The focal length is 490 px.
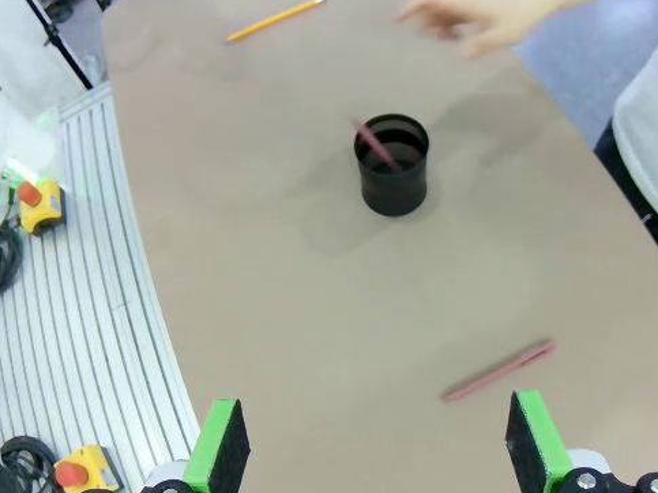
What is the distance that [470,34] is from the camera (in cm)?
70.4

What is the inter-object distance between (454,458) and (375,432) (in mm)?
90

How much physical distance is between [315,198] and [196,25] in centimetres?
43.5

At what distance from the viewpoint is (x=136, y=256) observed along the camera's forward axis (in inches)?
31.17

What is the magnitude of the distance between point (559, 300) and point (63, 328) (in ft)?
2.53

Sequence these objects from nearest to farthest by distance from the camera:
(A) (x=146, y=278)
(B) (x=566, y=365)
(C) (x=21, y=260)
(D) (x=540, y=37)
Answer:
(B) (x=566, y=365) < (A) (x=146, y=278) < (C) (x=21, y=260) < (D) (x=540, y=37)

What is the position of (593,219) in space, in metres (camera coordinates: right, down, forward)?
(0.329, -0.036, 0.558)

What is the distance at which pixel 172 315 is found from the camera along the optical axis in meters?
0.60

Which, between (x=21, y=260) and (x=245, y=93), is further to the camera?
(x=21, y=260)

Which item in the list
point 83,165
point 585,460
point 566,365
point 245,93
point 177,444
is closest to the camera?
point 585,460

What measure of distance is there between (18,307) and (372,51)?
0.77 m

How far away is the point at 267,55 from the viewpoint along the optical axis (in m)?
0.74

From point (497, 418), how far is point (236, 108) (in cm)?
55.0

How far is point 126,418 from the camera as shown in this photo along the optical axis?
69.2cm

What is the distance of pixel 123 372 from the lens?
28.38 inches

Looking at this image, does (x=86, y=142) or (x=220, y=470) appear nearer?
(x=220, y=470)

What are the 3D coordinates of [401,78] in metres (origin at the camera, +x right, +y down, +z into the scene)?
(0.101, -0.244, 0.685)

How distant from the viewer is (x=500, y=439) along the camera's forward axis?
0.48 metres

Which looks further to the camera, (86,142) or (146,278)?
(86,142)

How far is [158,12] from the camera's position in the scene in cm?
83.8

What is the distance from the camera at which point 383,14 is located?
742 mm

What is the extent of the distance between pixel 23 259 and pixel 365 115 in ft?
2.29

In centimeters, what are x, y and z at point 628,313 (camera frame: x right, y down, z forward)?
(35.3, 7.8, 50.7)
